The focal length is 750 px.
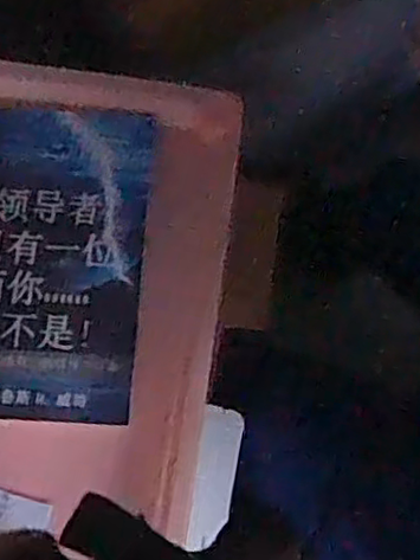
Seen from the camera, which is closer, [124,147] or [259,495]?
[124,147]

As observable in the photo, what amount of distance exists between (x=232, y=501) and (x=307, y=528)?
0.211ft

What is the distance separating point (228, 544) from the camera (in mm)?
619

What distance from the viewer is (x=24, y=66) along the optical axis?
0.515 m

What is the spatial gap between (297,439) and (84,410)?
22.0cm

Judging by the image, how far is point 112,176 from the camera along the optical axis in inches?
20.40

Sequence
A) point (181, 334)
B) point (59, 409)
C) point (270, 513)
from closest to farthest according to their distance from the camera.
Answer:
1. point (59, 409)
2. point (181, 334)
3. point (270, 513)

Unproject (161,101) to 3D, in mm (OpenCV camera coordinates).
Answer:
(-34, -123, 512)

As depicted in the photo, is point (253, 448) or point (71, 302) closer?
point (71, 302)

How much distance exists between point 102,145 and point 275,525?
0.335 m

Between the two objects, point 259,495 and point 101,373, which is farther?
point 259,495

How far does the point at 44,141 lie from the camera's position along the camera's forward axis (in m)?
0.519

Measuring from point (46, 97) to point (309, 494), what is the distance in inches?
14.83

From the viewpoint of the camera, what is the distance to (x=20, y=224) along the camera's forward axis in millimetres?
517

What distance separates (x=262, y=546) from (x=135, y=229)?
0.928 feet

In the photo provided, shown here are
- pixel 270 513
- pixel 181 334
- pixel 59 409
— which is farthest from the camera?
pixel 270 513

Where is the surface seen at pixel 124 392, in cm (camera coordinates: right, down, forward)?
(-5.5, 7.2, 50.0)

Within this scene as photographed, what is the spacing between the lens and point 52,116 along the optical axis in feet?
1.699

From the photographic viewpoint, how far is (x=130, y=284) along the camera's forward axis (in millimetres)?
509

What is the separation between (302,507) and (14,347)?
0.909 ft

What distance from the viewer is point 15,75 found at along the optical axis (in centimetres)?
51.6

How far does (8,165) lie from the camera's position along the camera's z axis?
52.1 cm

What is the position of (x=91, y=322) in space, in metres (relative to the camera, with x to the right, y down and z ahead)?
(-0.078, 0.028, 0.506)
